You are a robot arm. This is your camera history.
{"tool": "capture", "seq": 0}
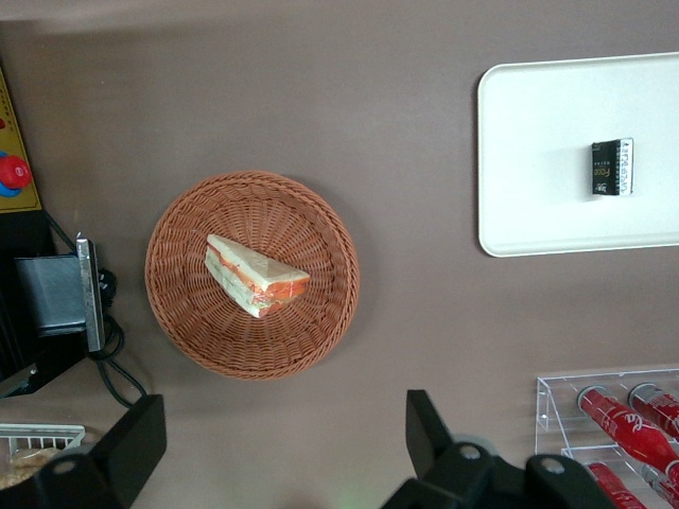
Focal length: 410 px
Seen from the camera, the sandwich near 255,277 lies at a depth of fifty centimetres.
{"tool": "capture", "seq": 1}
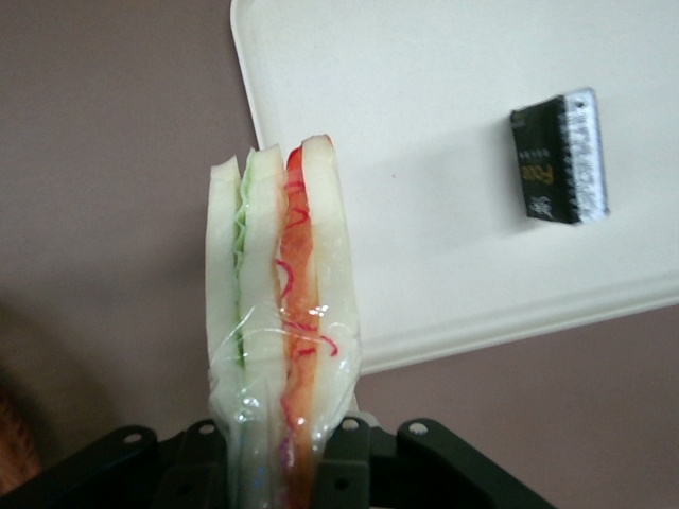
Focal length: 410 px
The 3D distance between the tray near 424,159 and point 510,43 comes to nine centimetres.
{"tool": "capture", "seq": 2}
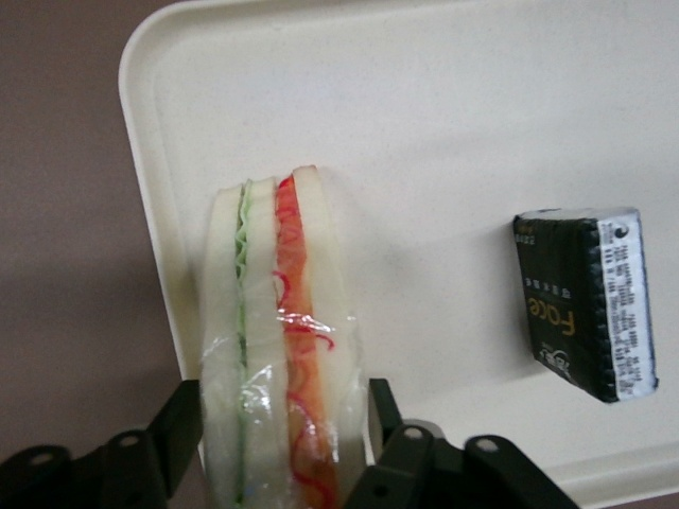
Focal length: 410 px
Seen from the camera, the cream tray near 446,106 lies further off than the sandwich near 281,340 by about six centimetres.
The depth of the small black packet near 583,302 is fifteen centimetres.
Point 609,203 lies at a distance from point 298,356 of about seventeen centimetres.
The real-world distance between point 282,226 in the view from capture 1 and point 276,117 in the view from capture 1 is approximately fifteen centimetres.
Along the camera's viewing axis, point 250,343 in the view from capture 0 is sixty-two centimetres out.
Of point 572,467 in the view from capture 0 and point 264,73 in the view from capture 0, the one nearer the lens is point 572,467 in the view from capture 0.
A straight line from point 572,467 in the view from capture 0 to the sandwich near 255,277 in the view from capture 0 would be forty-three centimetres long.
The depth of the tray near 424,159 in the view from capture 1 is twenty-eight centimetres.
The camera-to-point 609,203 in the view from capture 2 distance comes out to twenty centimetres.
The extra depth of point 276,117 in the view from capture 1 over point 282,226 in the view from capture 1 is thirteen centimetres.
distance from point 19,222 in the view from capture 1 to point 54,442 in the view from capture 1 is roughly sixteen centimetres
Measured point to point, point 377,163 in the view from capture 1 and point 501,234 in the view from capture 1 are ten centimetres apart.
